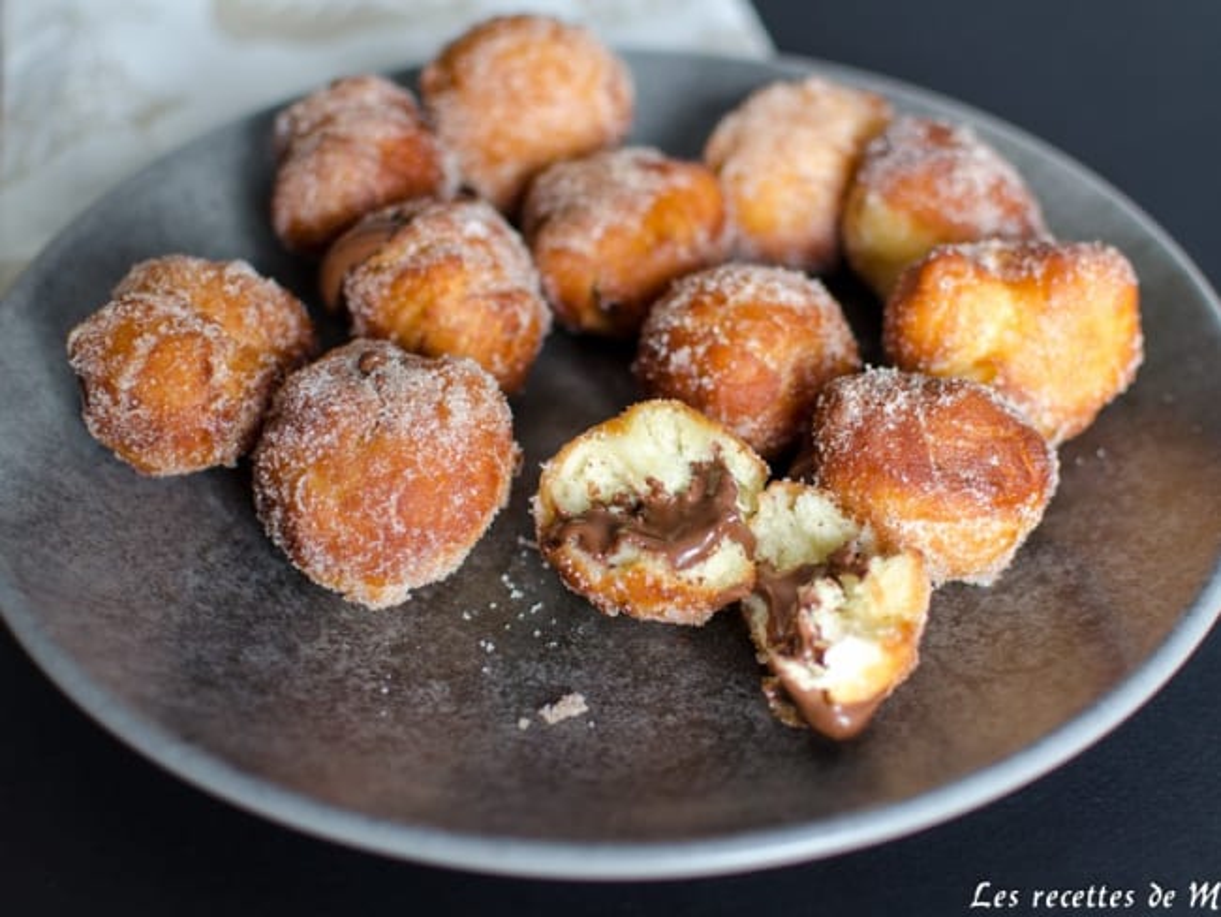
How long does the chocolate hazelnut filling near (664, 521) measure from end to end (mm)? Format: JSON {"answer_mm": 32}
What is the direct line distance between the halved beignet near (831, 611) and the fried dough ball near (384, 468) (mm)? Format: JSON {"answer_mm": 77}
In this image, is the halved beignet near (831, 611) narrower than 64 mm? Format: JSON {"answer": true}
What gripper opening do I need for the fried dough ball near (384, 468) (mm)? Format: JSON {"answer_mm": 45}
